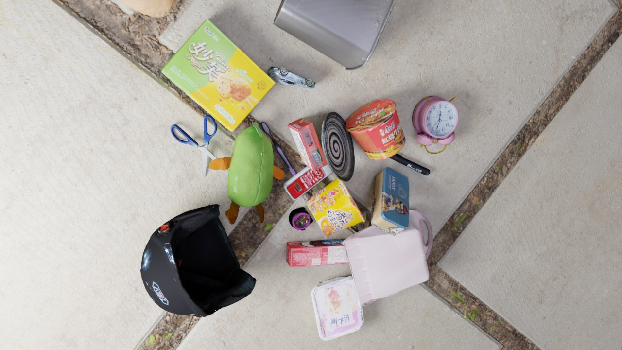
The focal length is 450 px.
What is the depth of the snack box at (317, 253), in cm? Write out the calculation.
Edges: (286, 255), (346, 251)
Physical span ≈ 16.4 cm
Span in pixels = √((346 - 286)² + (255 - 251)²) = 60 px
Distance = focal length × physical span / span in pixels = 450 × 16.4 / 60 = 123.0 cm
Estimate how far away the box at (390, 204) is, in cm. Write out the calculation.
Edges: (394, 170), (389, 232)
Physical span ≈ 16.7 cm
Span in pixels = √((394 - 389)² + (232 - 170)²) = 62 px
Distance = focal length × physical span / span in pixels = 450 × 16.7 / 62 = 121.2 cm
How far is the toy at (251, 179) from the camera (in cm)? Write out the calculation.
Edges: (236, 137), (263, 220)
Physical span ≈ 21.3 cm
Span in pixels = √((263 - 236)² + (220 - 137)²) = 87 px
Distance = focal length × physical span / span in pixels = 450 × 21.3 / 87 = 110.2 cm
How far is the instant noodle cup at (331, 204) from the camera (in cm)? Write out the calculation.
Edges: (328, 183), (353, 225)
Physical span ≈ 12.7 cm
Span in pixels = √((353 - 328)² + (225 - 183)²) = 49 px
Distance = focal length × physical span / span in pixels = 450 × 12.7 / 49 = 116.6 cm
